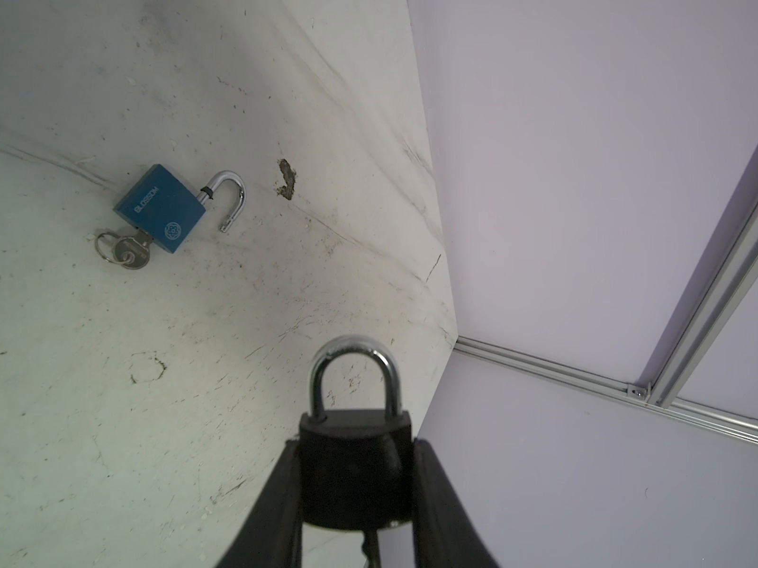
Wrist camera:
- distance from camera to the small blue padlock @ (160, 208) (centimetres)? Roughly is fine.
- ~19 cm.
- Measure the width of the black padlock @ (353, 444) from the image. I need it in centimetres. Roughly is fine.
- ~3 cm.
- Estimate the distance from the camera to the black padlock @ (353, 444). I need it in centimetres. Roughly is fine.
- ~8 cm.
